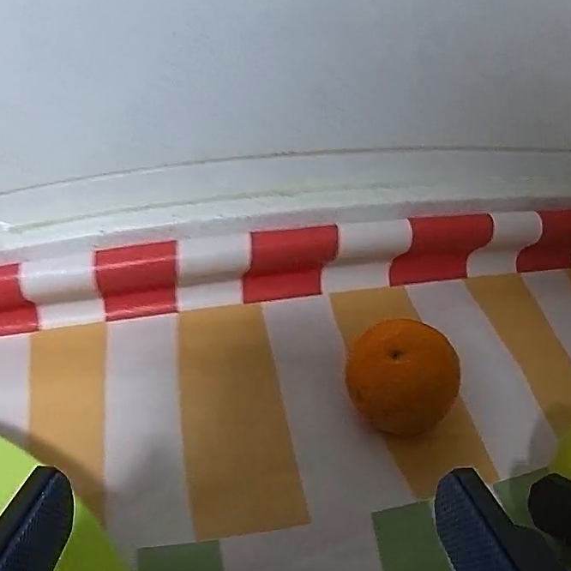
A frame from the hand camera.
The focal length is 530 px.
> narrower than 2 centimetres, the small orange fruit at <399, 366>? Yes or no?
No
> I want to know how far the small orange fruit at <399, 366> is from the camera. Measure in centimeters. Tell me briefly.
It's about 17.3 centimetres away.
